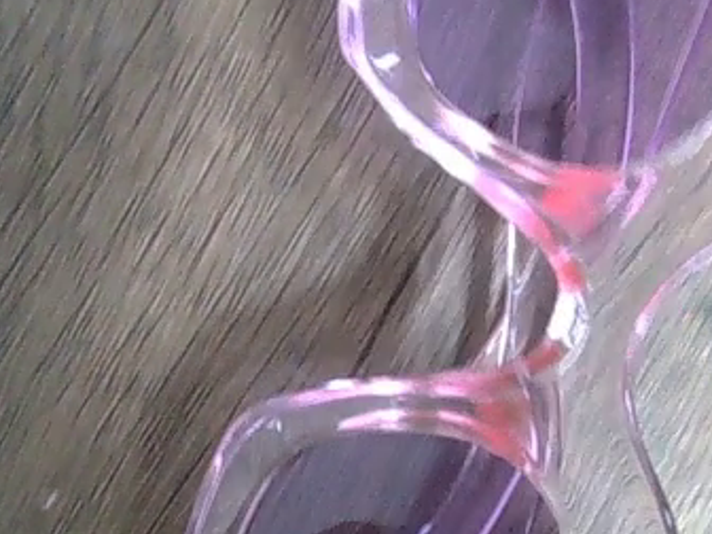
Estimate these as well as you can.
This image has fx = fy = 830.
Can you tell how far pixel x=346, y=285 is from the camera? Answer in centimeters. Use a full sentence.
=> The depth of pixel x=346, y=285 is 9.5cm.
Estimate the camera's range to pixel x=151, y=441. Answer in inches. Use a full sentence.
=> From where the picture was taken, pixel x=151, y=441 is about 3.7in away.
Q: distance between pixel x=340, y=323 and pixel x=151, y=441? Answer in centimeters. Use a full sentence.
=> Pixel x=340, y=323 and pixel x=151, y=441 are 2.5cm apart.
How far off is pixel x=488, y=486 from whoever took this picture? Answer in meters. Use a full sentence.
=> The distance between the lens and pixel x=488, y=486 is 0.097m.
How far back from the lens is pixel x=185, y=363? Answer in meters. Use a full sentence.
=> The camera sees pixel x=185, y=363 at a depth of 0.094m.
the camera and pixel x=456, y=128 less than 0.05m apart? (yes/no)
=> no
